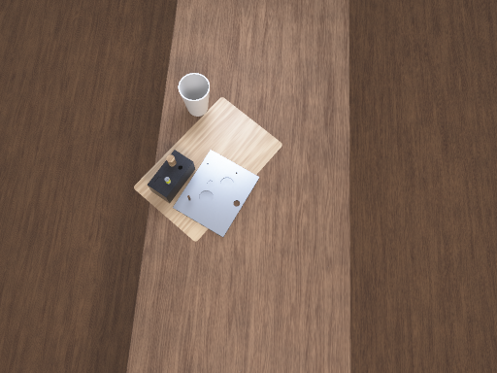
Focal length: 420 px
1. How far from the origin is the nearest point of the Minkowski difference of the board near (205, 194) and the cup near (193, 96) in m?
0.106 metres
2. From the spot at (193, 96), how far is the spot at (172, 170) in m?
0.240 metres
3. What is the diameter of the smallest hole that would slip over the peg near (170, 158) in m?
0.020 metres
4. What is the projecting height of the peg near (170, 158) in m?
0.031 metres
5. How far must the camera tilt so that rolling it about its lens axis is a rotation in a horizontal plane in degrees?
17°
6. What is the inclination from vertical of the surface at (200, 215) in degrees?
89°
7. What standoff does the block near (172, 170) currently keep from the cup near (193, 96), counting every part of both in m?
0.124 metres
